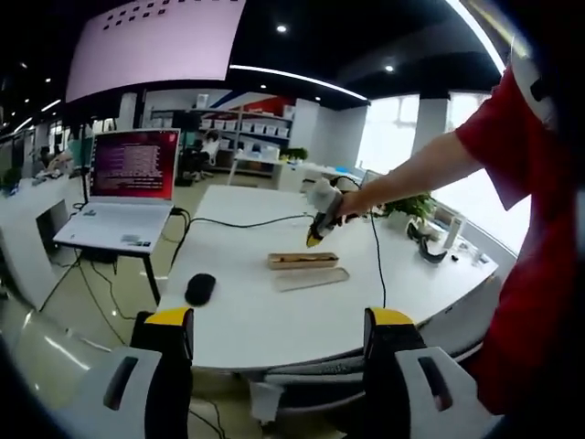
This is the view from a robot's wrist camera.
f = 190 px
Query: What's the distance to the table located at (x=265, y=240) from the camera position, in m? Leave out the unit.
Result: 0.70
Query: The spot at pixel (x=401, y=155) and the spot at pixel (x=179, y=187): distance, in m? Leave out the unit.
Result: 4.60
